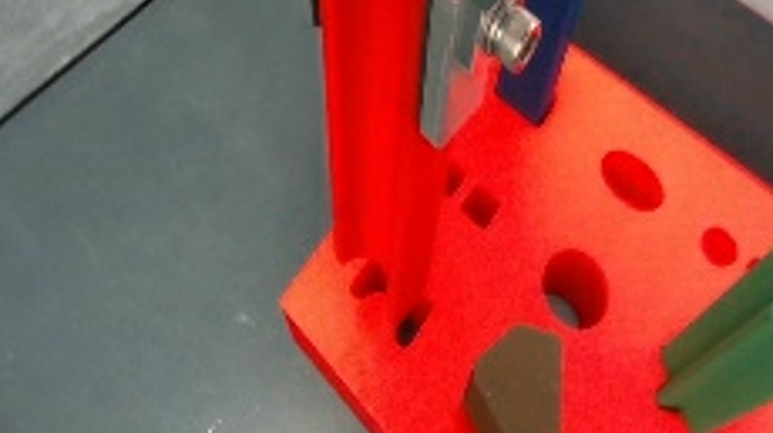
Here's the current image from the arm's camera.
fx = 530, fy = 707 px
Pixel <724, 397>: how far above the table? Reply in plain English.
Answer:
Its height is 3.5 in.
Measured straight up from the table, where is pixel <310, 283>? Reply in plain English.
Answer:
Its height is 2.0 in.
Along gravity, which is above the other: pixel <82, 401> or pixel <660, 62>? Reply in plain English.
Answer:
Pixel <660, 62> is higher.
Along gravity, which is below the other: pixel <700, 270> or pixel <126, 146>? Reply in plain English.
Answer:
It's pixel <126, 146>.
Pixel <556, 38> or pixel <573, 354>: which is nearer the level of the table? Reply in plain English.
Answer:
It's pixel <573, 354>.
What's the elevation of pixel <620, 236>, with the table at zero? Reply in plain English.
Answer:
It's 2.0 in up.
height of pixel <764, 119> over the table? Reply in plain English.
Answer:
Its height is 2.3 in.
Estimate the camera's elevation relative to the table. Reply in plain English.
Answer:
It's 13.0 in up.
